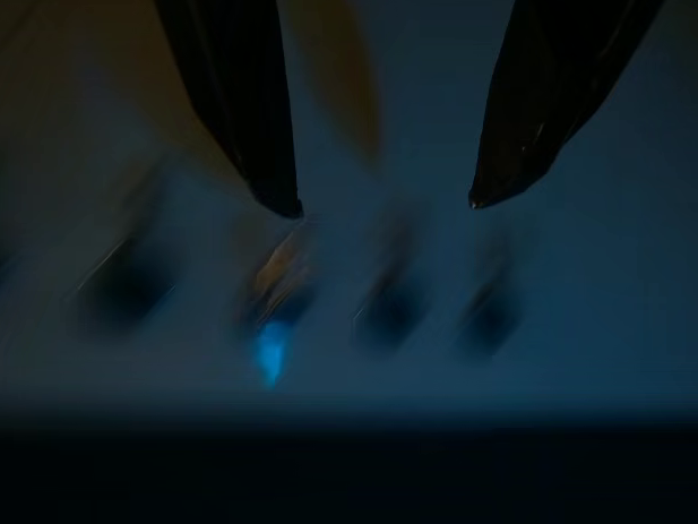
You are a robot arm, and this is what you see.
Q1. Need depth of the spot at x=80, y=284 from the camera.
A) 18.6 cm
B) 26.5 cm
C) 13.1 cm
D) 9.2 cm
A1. C) 13.1 cm

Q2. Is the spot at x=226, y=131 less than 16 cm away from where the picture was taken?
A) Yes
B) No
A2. A) Yes

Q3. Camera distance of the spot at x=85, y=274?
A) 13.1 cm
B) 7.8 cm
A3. A) 13.1 cm

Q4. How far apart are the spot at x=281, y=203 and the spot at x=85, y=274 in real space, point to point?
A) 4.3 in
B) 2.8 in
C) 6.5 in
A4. B) 2.8 in

